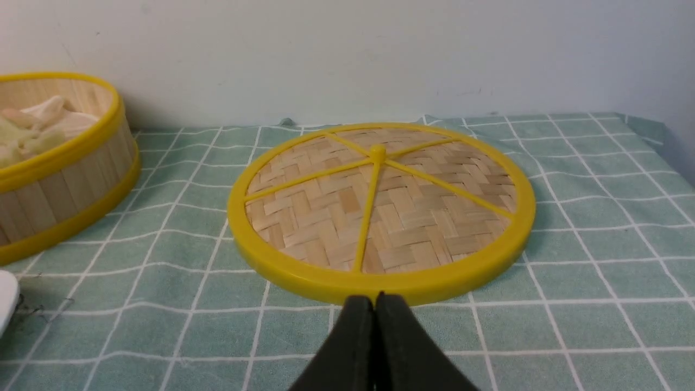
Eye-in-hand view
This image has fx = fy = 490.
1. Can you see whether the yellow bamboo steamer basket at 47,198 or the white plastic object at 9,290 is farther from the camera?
the yellow bamboo steamer basket
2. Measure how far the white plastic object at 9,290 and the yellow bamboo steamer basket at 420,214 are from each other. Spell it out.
two hundred eighty-nine millimetres
